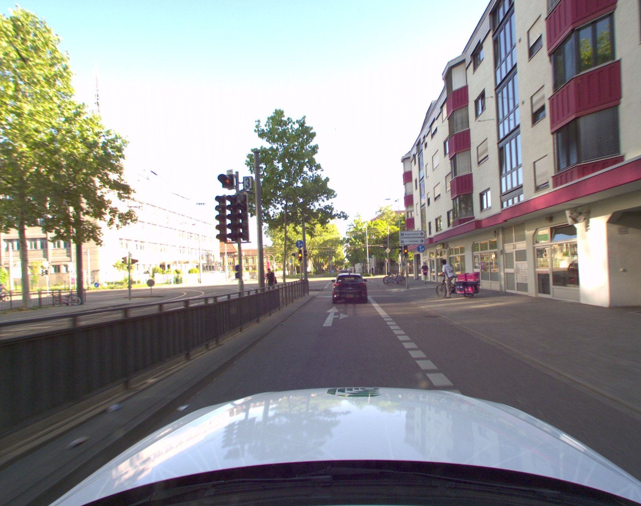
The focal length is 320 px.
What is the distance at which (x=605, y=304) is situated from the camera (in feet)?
30.2

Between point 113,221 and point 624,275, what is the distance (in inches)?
985

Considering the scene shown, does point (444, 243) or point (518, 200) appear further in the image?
point (444, 243)

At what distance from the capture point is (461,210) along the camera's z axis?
21.7m

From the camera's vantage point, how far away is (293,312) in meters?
11.7

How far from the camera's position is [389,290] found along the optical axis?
23449mm

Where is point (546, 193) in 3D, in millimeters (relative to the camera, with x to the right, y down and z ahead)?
(7676, -1986, 10183)

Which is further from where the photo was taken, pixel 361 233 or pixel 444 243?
pixel 361 233

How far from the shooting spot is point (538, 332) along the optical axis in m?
6.57

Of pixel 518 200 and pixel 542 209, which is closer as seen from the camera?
pixel 542 209

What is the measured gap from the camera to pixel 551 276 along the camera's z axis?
1193 centimetres

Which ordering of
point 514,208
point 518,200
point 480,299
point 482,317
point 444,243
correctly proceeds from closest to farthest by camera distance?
1. point 482,317
2. point 514,208
3. point 480,299
4. point 518,200
5. point 444,243

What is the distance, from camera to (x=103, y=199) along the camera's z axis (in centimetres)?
1958

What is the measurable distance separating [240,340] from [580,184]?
10200 mm

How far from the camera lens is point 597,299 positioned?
951 cm

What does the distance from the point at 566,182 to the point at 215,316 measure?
37.1ft

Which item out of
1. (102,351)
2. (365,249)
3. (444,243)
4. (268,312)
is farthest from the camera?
(365,249)

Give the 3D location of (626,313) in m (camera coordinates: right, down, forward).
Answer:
(8.22, 1.60, 7.75)

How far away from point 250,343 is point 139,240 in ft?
265

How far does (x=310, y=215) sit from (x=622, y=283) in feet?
40.6

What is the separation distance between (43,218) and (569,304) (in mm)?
24713

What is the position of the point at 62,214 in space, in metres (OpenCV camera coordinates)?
(-13.68, -1.98, 18.42)

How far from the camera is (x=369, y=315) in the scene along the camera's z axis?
10751mm
